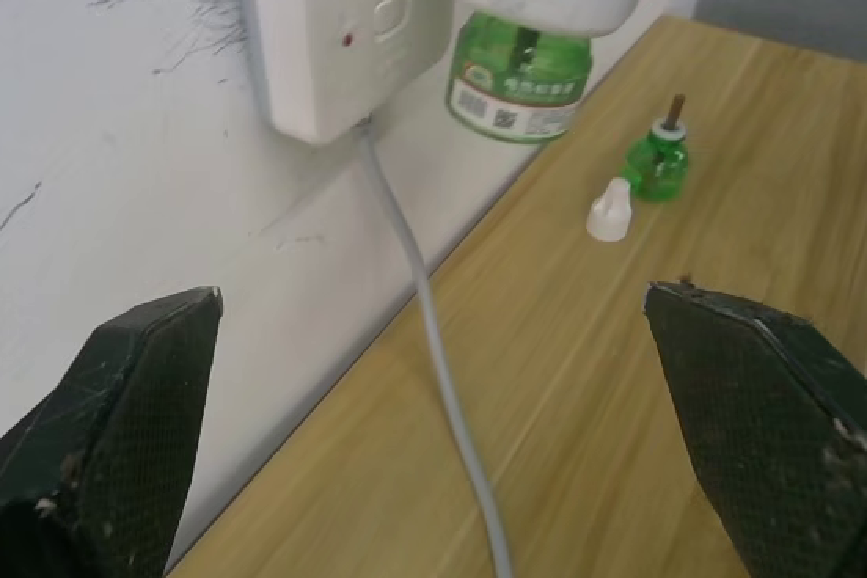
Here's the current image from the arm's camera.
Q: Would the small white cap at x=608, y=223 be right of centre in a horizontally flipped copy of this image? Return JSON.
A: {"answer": "no"}
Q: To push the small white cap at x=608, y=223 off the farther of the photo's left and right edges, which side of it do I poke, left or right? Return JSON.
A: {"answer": "right"}
